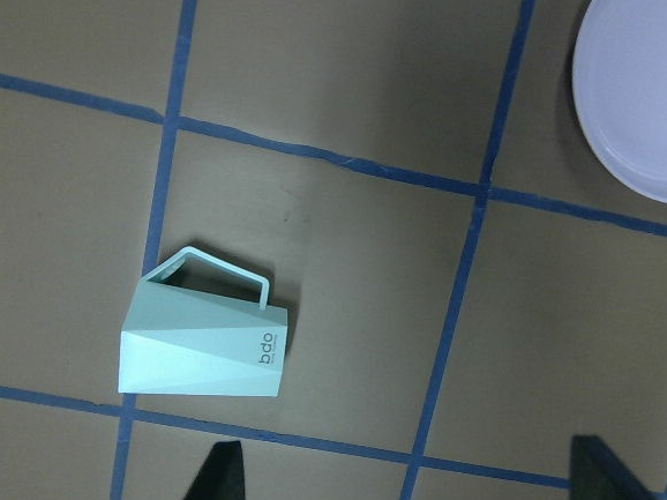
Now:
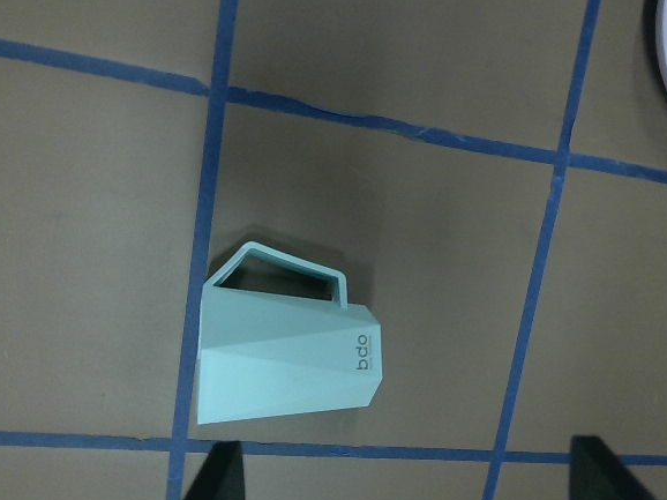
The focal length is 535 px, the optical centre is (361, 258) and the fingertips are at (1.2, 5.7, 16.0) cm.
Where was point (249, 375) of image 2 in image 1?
[163, 357]
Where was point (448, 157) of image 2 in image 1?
[373, 185]
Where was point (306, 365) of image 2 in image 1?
[213, 354]
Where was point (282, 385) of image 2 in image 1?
[191, 368]
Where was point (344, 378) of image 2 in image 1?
[247, 368]
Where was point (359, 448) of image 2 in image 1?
[284, 436]
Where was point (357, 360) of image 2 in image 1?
[260, 355]
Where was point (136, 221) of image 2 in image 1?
[99, 223]
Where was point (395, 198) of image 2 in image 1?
[323, 217]
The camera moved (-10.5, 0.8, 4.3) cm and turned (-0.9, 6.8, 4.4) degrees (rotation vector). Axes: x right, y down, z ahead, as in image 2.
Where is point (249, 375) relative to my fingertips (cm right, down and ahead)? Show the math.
In image 1: (163, 357)
Lens distortion: small
Corrected for the turn = (163, 357) rotated by (0.9, -6.8, -4.4) degrees = (96, 371)
Disparity in x = 96 - 249 = -153 px
Pixels from centre = 96 - 361 = -265 px
Depth = (focal length * move right - pixels from centre * move ahead) / disparity = (535 * (-10.5) - (-265) * 4.3) / (-153) = (-5617.5 - (-1139.5)) / (-153) = -4478 / (-153) = 29.3 cm
Right of the camera = (x - centre x) * depth / focal length = (249 - 361) * 29.3 / 535 = -6.1 cm
Down from the camera = (y - centre y) * depth / focal length = (375 - 258) * 29.3 / 535 = 6.4 cm
Offset = (right, down, depth) - fingertips = (-6.1, 6.4, 29.3) - (1.2, 5.7, 16.0) = (-7.3, 0.7, 13.3) cm
Between the fingers? no
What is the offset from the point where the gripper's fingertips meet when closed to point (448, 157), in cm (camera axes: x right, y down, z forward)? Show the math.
In image 1: (373, 185)
Lens distortion: small
Corrected for the turn = (373, 185) rotated by (0.9, -6.8, -4.4) degrees = (303, 178)
Disparity in x = 303 - 448 = -145 px
Pixels from centre = 303 - 361 = -58 px
Depth = (focal length * move right - pixels from centre * move ahead) / disparity = (535 * (-10.5) - (-58) * 4.3) / (-145) = (-5617.5 - (-249.4)) / (-145) = -5368.1 / (-145) = 37.0 cm
Right of the camera = (x - centre x) * depth / focal length = (448 - 361) * 37.0 / 535 = 6.0 cm
Down from the camera = (y - centre y) * depth / focal length = (157 - 258) * 37.0 / 535 = -7.0 cm
Offset = (right, down, depth) - fingertips = (6.0, -7.0, 37.0) - (1.2, 5.7, 16.0) = (4.8, -12.7, 21.0) cm
Between the fingers? no
